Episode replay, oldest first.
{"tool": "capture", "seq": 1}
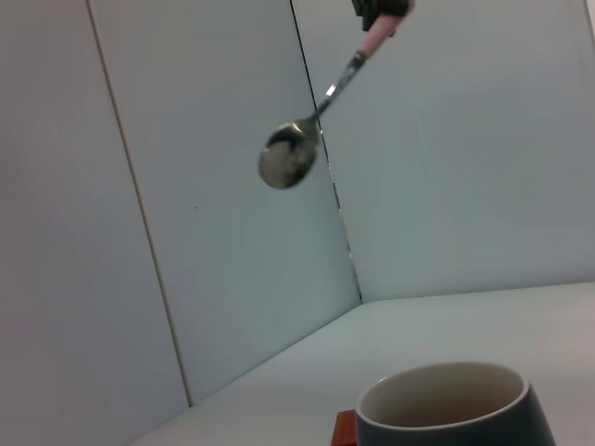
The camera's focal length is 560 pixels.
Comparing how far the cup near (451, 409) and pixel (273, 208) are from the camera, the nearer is the cup near (451, 409).
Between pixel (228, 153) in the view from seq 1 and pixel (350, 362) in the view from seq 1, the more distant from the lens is pixel (228, 153) in the view from seq 1.
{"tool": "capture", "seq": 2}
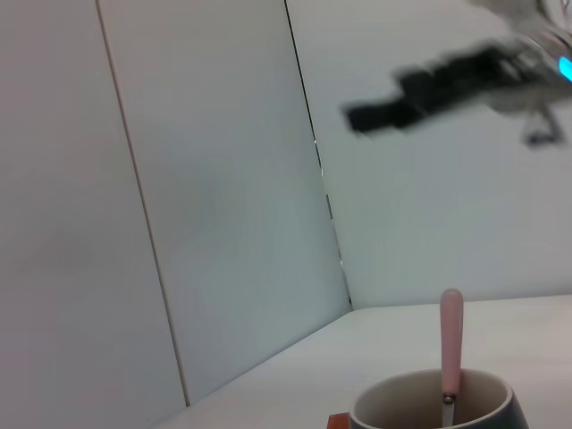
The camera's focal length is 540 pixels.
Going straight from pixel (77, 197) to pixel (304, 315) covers 40.6 cm.
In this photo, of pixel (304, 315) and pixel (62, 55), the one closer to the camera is pixel (62, 55).
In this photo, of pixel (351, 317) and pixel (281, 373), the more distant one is pixel (351, 317).
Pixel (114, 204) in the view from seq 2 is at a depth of 59.1 cm.
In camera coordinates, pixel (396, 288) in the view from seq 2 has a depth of 88.8 cm.
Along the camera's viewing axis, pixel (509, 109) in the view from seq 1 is 74.5 cm out.
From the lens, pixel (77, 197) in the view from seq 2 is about 55.6 cm away.
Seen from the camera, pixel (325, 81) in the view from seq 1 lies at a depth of 90.5 cm.
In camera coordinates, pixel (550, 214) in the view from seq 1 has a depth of 73.9 cm.
